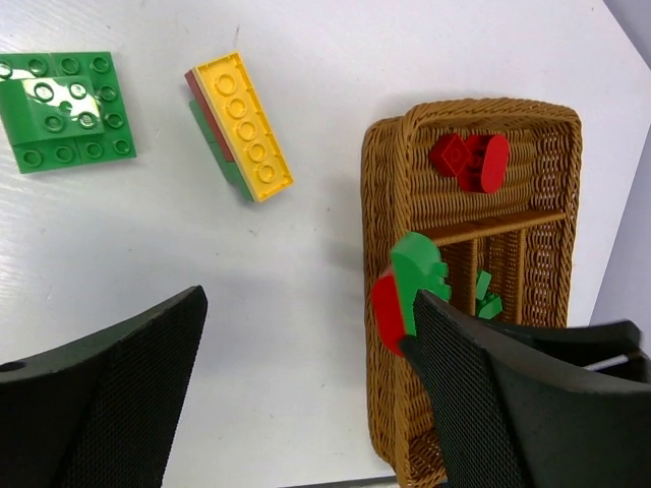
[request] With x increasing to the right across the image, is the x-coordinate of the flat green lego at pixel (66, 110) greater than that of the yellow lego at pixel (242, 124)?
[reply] no
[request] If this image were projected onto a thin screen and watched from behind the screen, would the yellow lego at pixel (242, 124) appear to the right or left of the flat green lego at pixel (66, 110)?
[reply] left
